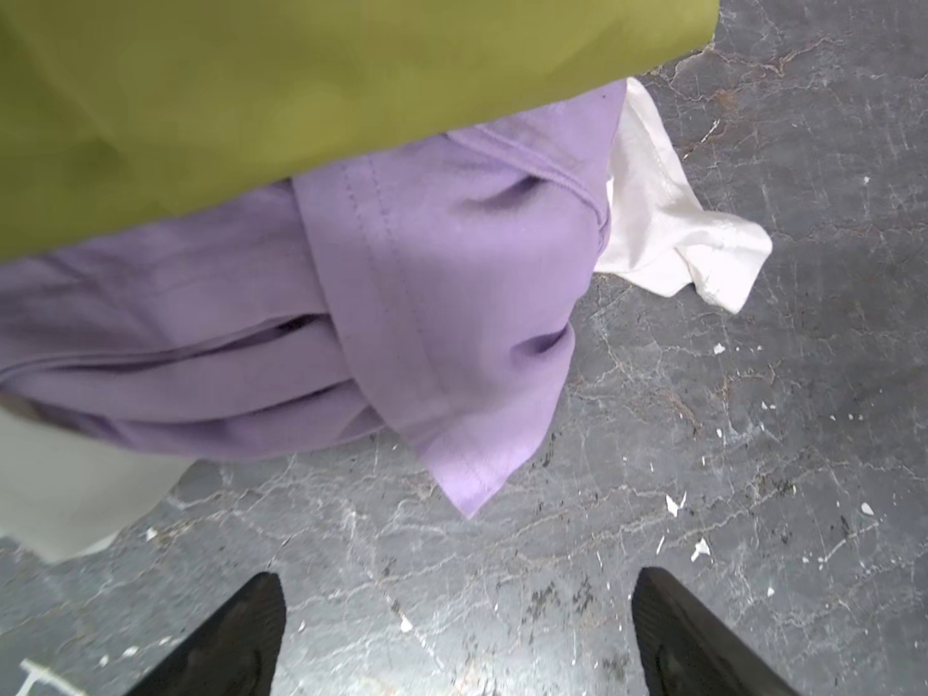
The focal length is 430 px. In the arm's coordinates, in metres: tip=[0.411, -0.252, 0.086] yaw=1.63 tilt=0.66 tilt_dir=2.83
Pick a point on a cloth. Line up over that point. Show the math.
Cloth: at (380, 295)
Where the gripper would land: (406, 530)
Error right in the image ~ -0.017 m
Error up in the image ~ 0.066 m
Image right, in the arm's axes = (cos(yaw), sin(yaw)) = (cos(1.63), sin(1.63)) = (-0.059, 0.998)
Image up, in the arm's axes = (-sin(yaw), cos(yaw)) = (-0.998, -0.059)
Move = error right * image right + error up * image up = -0.017 * (-0.059, 0.998) + 0.066 * (-0.998, -0.059) = (-0.065, -0.021) m
New position = tip + move = (0.411, -0.252) + (-0.065, -0.021) = (0.346, -0.273) m
Length of the move = sqrt((-0.065)**2 + (-0.021)**2) = 0.068 m
Lined up already (within 0.02 m)? 0.068 >= 0.02, so no
